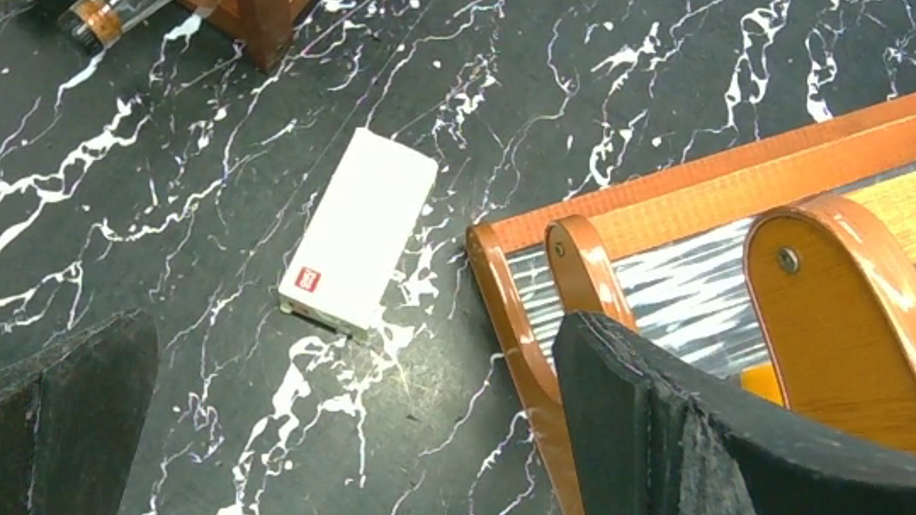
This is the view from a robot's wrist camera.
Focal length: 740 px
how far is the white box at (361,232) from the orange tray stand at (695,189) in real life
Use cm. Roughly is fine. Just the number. 19
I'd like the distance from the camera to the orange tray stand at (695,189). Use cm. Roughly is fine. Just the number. 31
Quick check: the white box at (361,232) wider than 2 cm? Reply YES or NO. YES
